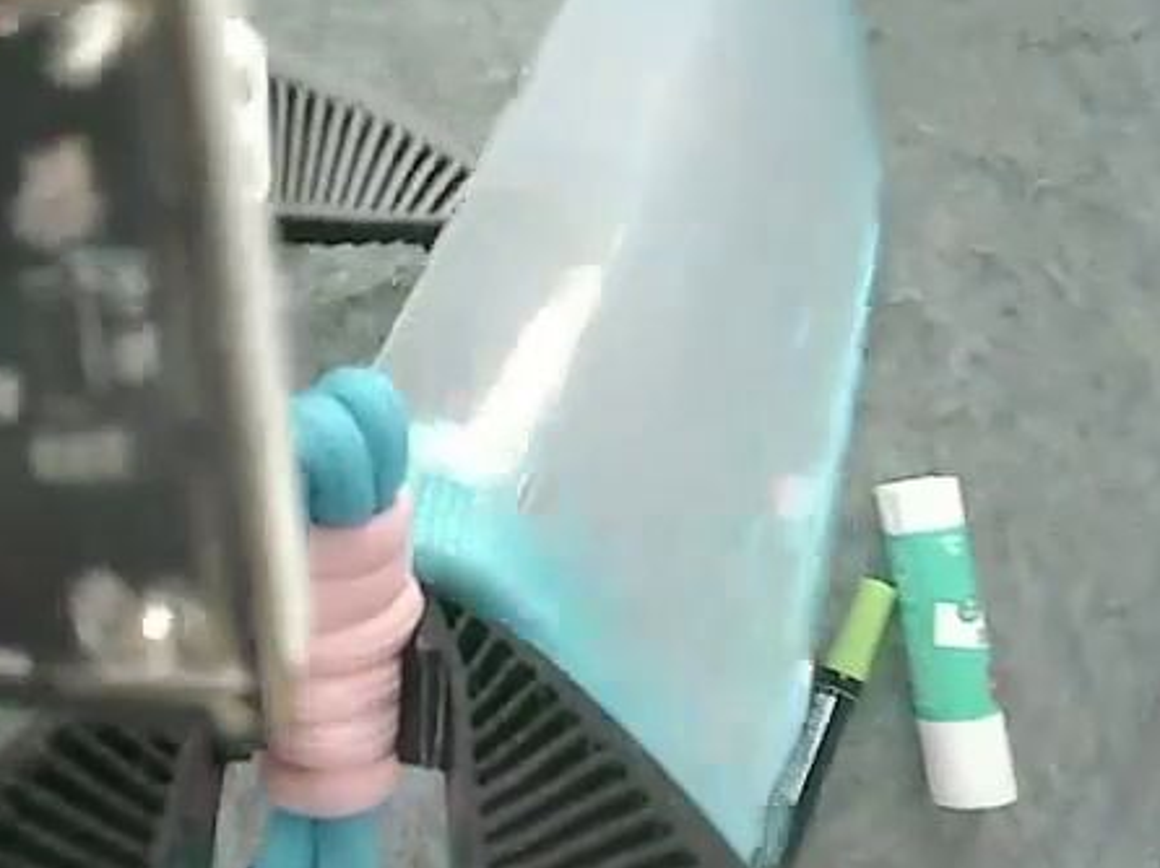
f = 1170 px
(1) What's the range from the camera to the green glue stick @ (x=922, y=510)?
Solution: ~29.3cm
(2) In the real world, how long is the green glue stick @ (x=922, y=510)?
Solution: ~8.1cm
